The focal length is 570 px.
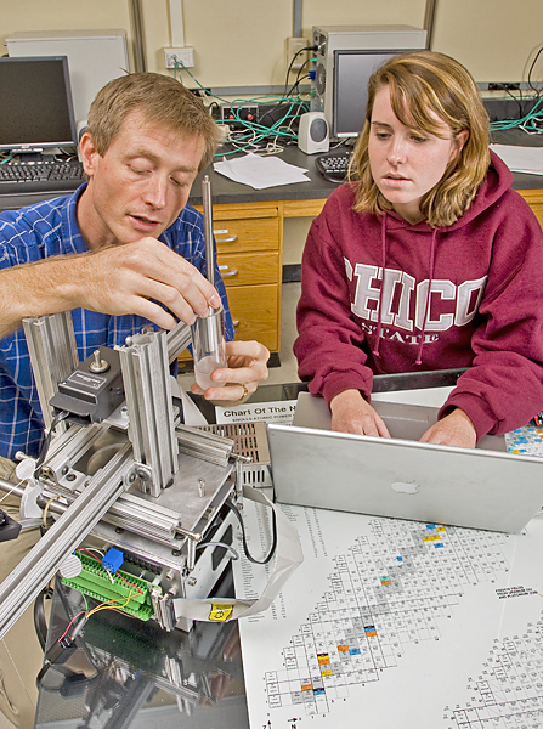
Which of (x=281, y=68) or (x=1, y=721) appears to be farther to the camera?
(x=281, y=68)

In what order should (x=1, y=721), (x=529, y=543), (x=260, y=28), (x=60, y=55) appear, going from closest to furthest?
(x=529, y=543)
(x=1, y=721)
(x=60, y=55)
(x=260, y=28)

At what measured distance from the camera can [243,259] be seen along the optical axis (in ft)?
8.21

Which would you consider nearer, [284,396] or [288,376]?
[284,396]

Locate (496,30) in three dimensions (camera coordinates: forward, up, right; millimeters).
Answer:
(2961, 1737, 1171)

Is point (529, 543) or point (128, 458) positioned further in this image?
point (529, 543)

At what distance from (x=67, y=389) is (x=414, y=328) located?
3.07 feet

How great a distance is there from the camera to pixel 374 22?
2906 mm

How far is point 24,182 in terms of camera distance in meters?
2.22

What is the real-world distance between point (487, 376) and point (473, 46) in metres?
2.55

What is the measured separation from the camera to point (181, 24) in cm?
274

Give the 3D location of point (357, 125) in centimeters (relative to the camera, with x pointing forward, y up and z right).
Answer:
(269, 113, 41)

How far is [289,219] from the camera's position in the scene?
3.21 m

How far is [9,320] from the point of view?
933mm

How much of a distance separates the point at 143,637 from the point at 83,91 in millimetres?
2420

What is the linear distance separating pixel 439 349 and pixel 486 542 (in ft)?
1.95

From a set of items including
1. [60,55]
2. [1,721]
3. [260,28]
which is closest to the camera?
[1,721]

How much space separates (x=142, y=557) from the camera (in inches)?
29.2

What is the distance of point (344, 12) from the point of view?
9.42 ft

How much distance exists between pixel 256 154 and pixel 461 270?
1.62m

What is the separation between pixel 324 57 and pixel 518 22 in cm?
114

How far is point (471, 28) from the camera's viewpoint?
295 cm

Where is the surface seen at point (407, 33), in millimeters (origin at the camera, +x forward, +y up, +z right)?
(2613, 1522, 626)
